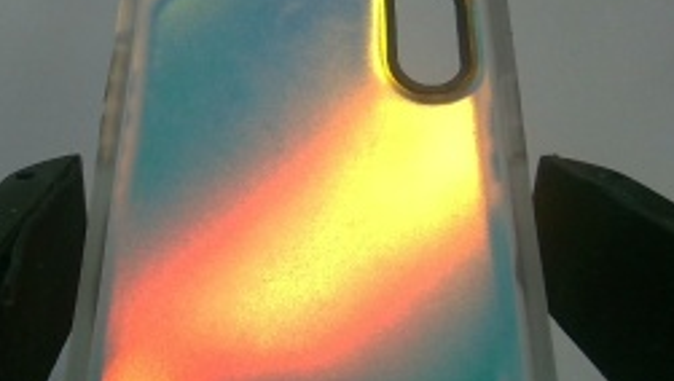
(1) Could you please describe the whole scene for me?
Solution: A phone case with a clear border and an elongated camera cutout lies between two dark gripper fingers. Its surface shimmers from teal to pink, orange and bright yellow. The background is plain and grey.
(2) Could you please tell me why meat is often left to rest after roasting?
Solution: Resting helps the meat keep more of its juices when it is sliced.
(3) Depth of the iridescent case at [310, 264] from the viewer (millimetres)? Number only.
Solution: 87
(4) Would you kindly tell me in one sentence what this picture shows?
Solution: The picture shows a close view of a shiny, multicoloured phone case between two black gripper fingers against a plain grey background.
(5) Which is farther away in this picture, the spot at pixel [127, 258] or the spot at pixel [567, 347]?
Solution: spot at pixel [567, 347]
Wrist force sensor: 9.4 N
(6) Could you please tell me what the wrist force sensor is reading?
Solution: 9.4 N
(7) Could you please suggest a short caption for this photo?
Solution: Iridescent phone case between gripper fingers
